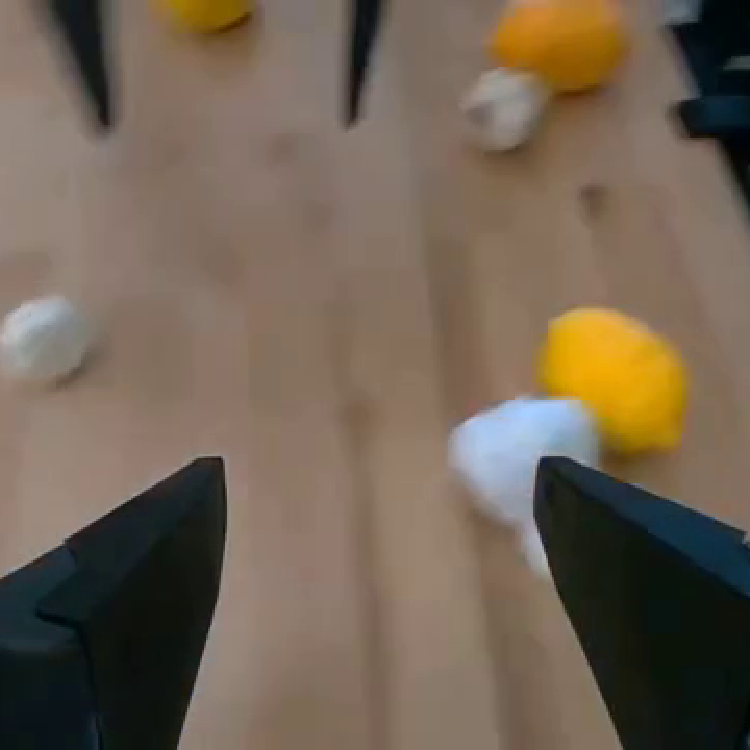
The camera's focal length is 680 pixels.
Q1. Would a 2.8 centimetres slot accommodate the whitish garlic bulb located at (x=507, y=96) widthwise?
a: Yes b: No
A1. b

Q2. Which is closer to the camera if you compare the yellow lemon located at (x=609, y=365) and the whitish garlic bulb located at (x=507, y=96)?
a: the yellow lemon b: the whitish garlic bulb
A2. a

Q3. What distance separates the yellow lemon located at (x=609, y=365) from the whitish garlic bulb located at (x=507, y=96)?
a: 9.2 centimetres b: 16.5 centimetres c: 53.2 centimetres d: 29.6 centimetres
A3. b

